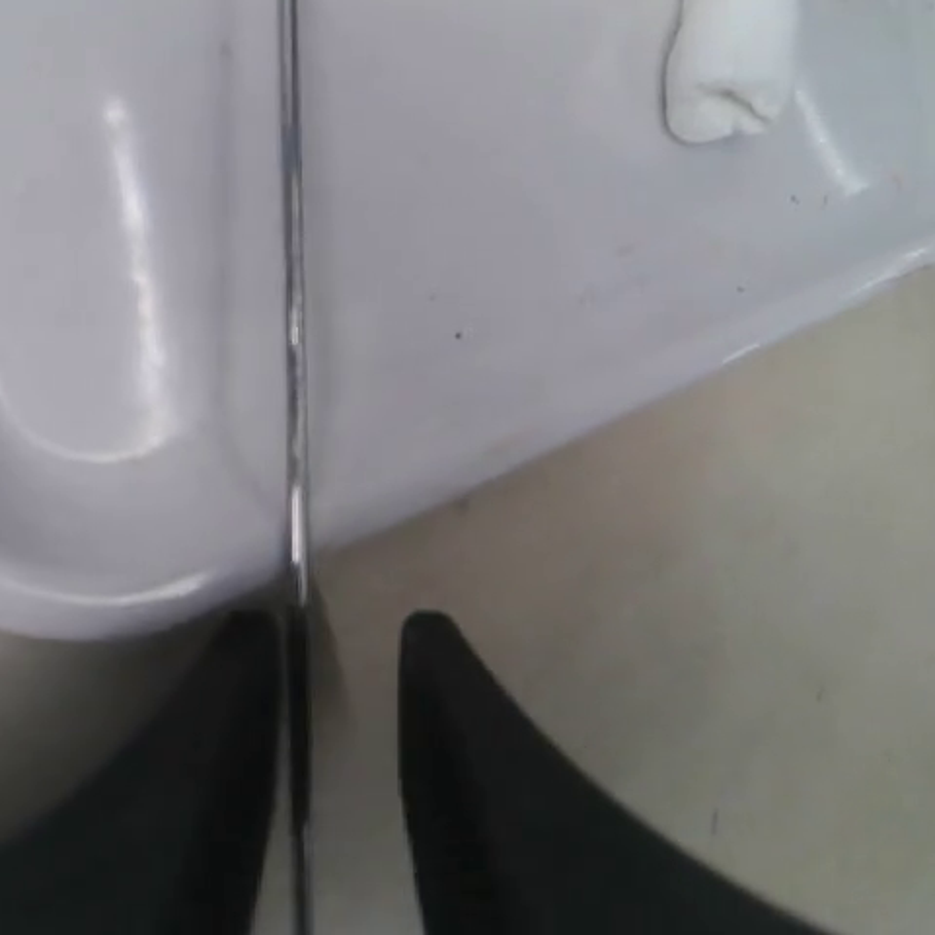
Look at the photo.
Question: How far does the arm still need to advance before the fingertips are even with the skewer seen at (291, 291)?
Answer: 2.4 centimeters.

